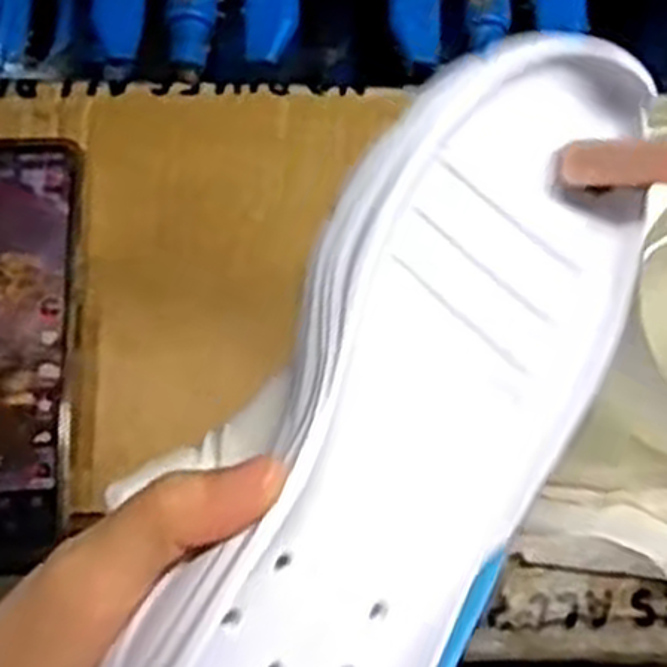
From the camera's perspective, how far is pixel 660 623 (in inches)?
17.16

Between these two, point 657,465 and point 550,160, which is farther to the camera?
point 657,465

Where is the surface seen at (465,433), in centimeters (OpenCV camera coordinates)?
(3.6, 2.8, 31.5)

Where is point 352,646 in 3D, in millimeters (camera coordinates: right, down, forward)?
(5, 82, 309)

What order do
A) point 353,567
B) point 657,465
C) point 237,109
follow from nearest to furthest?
point 353,567, point 657,465, point 237,109

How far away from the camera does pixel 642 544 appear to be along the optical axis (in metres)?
0.424

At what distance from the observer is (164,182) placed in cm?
48.4

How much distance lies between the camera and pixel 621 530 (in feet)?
1.402

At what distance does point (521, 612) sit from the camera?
43.6 cm

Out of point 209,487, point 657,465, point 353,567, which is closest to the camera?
point 209,487

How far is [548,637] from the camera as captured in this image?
44.2 cm

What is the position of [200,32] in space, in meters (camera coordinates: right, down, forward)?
(-0.062, -0.142, 0.540)

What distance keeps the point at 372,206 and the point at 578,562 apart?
0.653ft

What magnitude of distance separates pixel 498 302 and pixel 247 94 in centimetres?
20.7

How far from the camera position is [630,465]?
0.435 metres

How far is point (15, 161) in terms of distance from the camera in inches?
18.72

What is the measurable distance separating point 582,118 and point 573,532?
0.576 ft

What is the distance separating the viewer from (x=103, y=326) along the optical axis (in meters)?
0.466

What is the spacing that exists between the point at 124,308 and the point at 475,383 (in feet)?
0.641

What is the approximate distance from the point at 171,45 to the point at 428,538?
0.311 m

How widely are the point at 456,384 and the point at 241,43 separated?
0.913ft

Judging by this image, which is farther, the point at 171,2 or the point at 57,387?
the point at 171,2

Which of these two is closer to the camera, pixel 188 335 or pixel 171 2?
pixel 188 335
